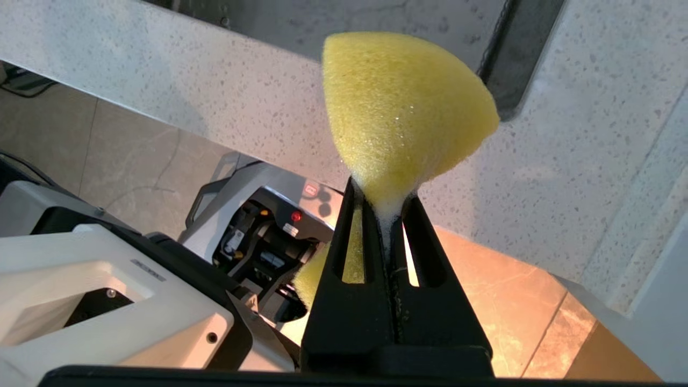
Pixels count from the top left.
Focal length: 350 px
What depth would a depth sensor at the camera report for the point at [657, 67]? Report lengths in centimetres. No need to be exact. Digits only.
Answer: 26
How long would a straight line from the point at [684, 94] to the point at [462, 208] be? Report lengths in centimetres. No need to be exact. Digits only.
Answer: 18
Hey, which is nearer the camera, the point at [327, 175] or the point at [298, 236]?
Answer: point at [327, 175]
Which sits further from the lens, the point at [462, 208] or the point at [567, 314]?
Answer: point at [567, 314]
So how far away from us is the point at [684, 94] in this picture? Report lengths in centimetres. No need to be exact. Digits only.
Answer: 26
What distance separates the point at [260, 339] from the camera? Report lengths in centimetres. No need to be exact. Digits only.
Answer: 38
